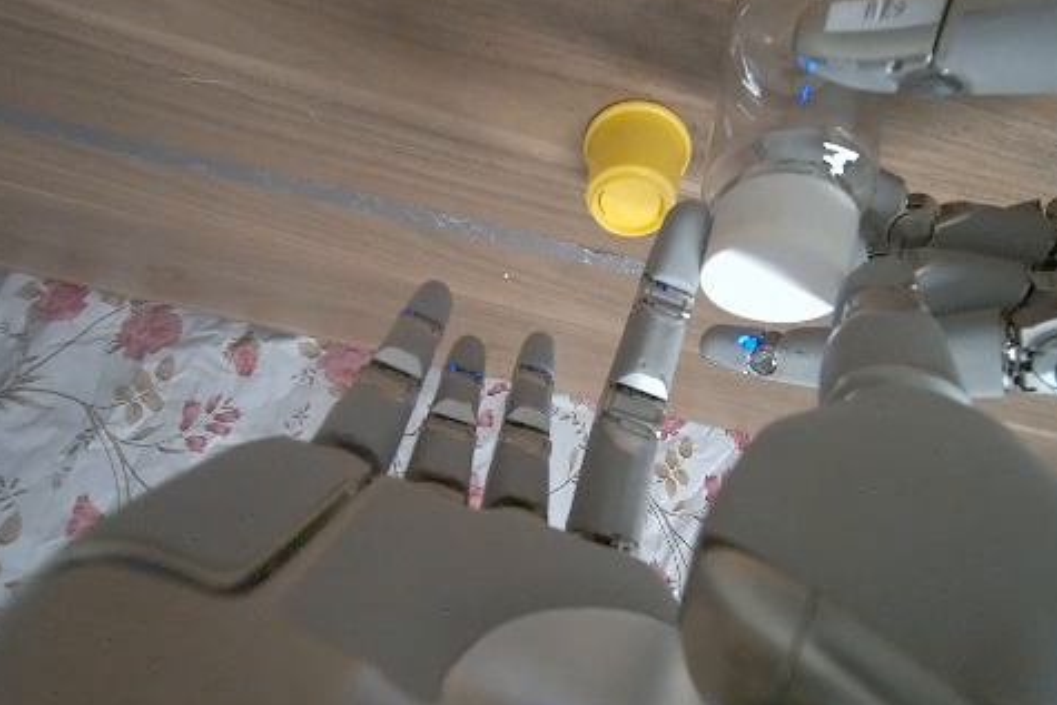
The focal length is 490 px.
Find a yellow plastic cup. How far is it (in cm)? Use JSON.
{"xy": [637, 134], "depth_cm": 23.2}
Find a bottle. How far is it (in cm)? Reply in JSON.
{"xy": [806, 181], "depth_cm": 14.6}
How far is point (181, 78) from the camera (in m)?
0.256
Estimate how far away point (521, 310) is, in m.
0.419
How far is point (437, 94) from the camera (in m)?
0.244
